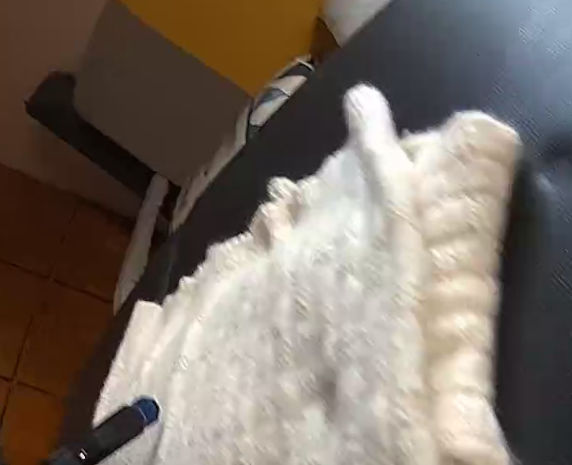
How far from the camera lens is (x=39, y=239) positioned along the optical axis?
1.581 m

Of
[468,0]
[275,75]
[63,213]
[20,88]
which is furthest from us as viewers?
[63,213]

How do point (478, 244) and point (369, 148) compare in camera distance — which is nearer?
point (478, 244)

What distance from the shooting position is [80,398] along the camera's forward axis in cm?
101.3

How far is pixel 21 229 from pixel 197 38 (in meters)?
0.930

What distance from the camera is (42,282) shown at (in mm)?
1506

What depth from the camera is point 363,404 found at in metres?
0.158

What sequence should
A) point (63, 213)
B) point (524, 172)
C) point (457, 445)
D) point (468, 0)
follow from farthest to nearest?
1. point (63, 213)
2. point (468, 0)
3. point (524, 172)
4. point (457, 445)

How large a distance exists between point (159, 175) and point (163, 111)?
0.199 m

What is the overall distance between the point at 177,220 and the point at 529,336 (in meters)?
1.009

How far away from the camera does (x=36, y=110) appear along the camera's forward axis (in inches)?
52.42

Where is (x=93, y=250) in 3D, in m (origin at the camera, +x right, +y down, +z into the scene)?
(-0.680, 0.036, 1.699)

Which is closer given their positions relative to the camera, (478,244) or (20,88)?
(478,244)

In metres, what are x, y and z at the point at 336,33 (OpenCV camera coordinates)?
(0.080, -0.364, 0.855)

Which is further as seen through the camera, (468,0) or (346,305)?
(468,0)

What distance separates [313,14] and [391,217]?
91.3 centimetres

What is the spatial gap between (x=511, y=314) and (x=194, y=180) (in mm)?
1015

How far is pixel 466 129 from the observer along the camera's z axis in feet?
0.644

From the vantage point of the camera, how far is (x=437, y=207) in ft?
0.611

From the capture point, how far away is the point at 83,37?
4.145ft

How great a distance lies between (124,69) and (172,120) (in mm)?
185

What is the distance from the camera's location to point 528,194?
199mm

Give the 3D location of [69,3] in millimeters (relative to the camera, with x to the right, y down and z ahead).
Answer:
(-587, -658, 1191)
